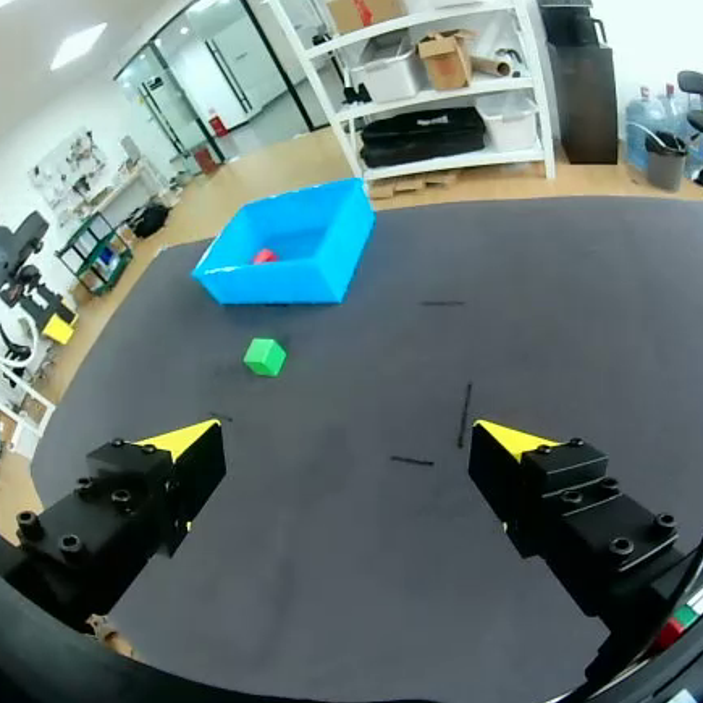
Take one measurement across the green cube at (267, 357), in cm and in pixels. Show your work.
Physical span: about 4.7 cm
Opposite edges: (246, 347), (284, 366)
Span in pixels = sqrt((284 - 246)^2 + (366 - 347)^2) = 42 px
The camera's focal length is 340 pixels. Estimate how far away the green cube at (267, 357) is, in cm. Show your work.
Distance = focal length * physical span / span in pixels = 340 * 4.7 / 42 = 38.0 cm
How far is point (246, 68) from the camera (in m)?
3.020
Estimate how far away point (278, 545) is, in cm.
23.7
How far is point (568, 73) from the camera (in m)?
1.140
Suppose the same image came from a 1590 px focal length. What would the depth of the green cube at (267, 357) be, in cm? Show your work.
Distance = focal length * physical span / span in pixels = 1590 * 4.7 / 42 = 177.9 cm
